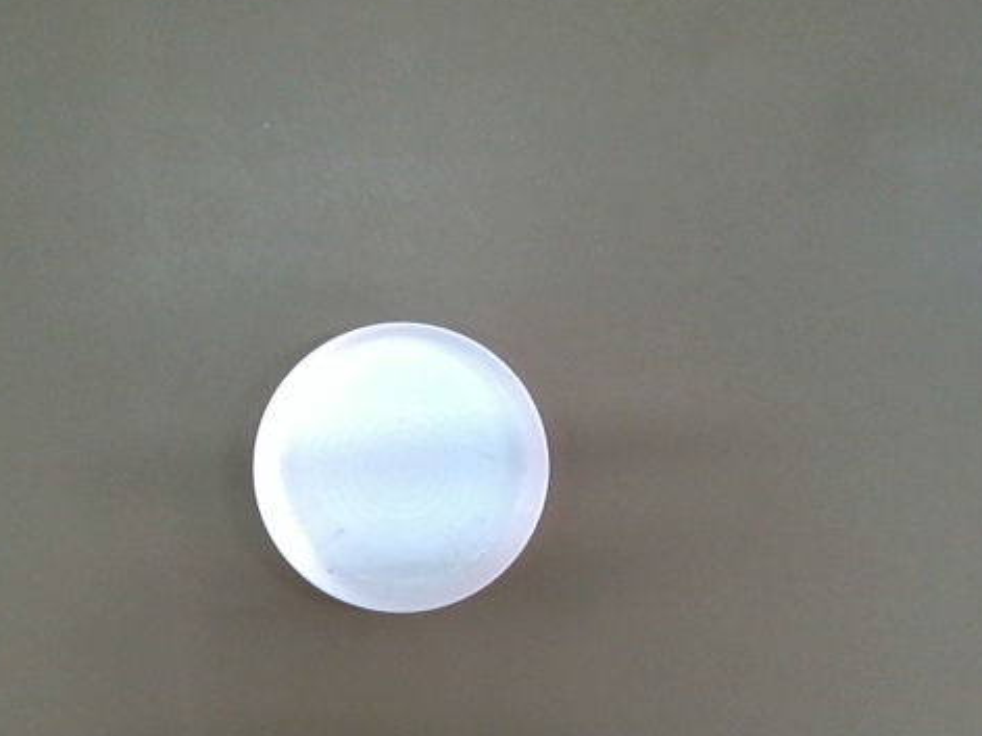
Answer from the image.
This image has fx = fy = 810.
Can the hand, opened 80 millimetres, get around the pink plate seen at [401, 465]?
nope
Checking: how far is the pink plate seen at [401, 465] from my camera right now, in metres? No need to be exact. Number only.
0.52
